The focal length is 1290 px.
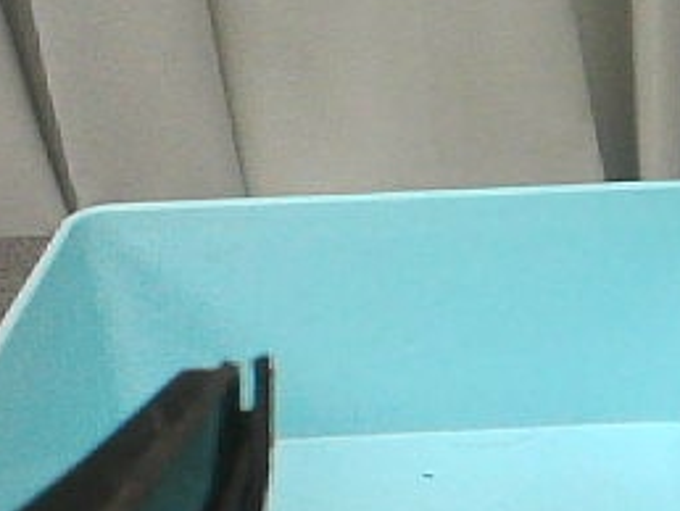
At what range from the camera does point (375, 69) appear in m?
0.661

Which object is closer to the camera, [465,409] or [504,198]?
[504,198]

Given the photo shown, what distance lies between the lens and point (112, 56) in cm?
64.1

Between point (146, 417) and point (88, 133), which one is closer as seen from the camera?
point (146, 417)

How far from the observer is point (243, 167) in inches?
27.50

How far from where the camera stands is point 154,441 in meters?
0.103

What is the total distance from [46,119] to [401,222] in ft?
0.914

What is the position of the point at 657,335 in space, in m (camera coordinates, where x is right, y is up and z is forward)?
(0.119, -0.031, 0.480)

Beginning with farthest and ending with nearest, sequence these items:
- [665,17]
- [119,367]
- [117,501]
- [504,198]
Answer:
1. [665,17]
2. [119,367]
3. [504,198]
4. [117,501]

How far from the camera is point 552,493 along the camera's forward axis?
46.9cm

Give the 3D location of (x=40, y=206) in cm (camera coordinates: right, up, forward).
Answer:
(-15.3, 2.6, 69.5)

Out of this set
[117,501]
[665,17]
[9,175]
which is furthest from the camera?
[9,175]

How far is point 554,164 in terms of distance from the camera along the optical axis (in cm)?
67.5

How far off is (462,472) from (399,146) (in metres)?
0.236

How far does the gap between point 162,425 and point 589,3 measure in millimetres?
584

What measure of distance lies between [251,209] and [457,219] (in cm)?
7.4

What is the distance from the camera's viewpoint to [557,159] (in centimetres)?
67.4

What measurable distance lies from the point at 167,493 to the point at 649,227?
38.3 centimetres

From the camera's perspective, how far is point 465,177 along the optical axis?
0.679 metres

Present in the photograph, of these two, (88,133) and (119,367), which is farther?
(88,133)

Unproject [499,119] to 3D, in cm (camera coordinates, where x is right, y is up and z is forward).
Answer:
(8.2, 7.0, 66.0)

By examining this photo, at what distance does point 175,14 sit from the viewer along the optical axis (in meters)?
0.634

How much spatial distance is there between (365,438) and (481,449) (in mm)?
45
